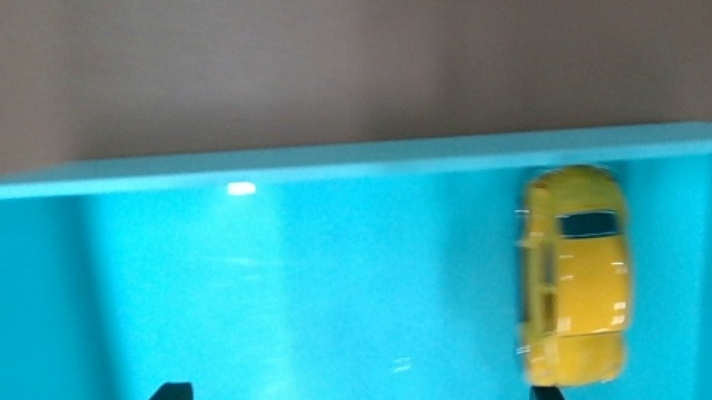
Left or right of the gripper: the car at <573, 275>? right
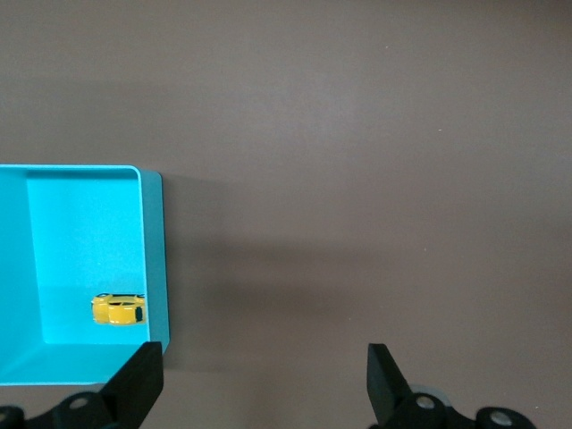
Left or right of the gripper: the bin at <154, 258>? left
